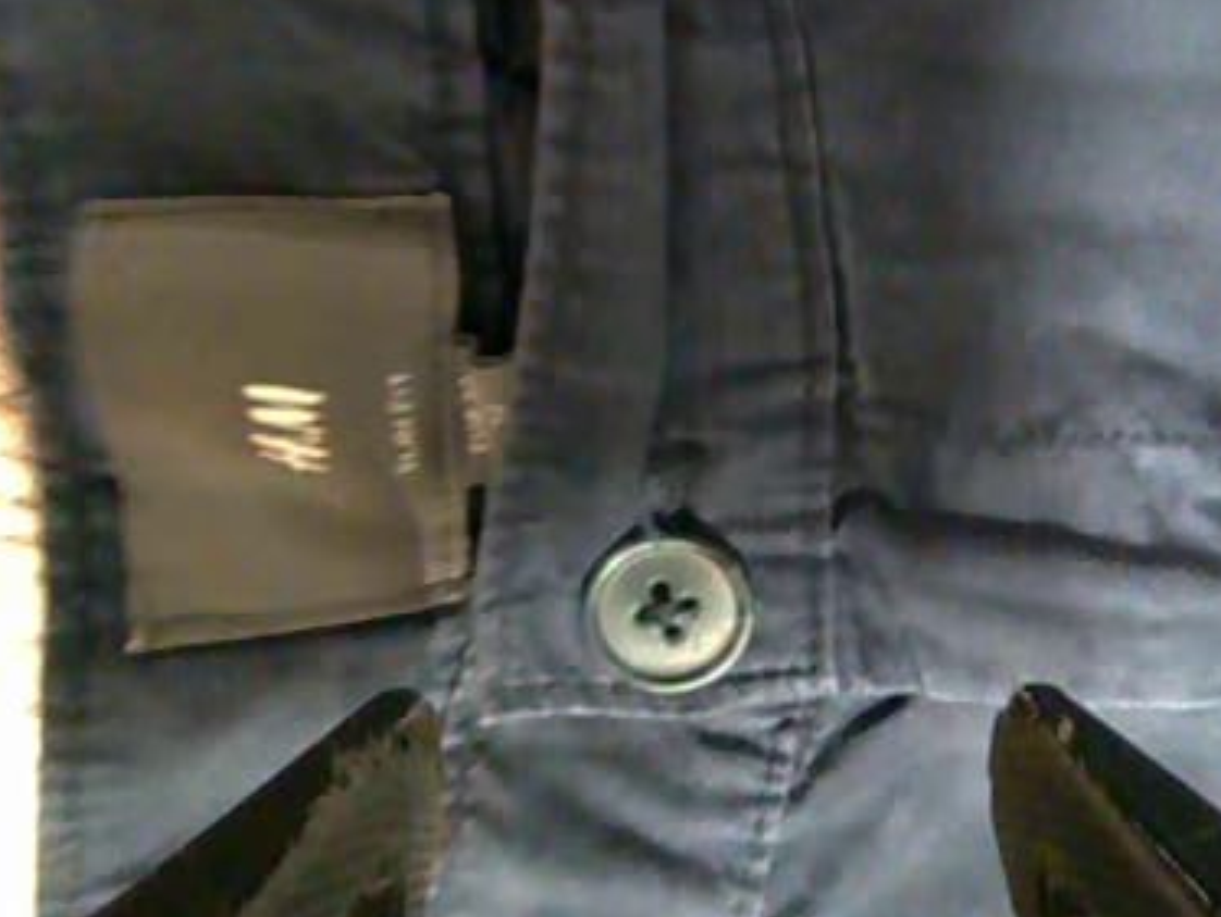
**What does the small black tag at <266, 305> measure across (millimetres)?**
31 mm.

